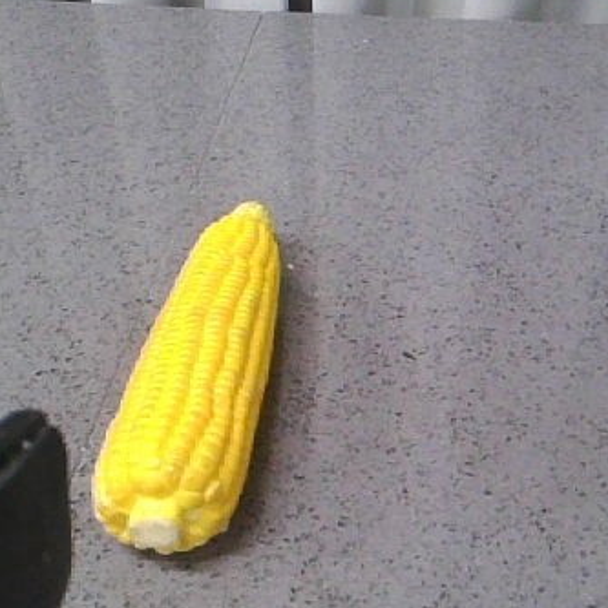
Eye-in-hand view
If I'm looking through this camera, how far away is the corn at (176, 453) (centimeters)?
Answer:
28.8
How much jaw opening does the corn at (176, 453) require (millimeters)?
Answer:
46
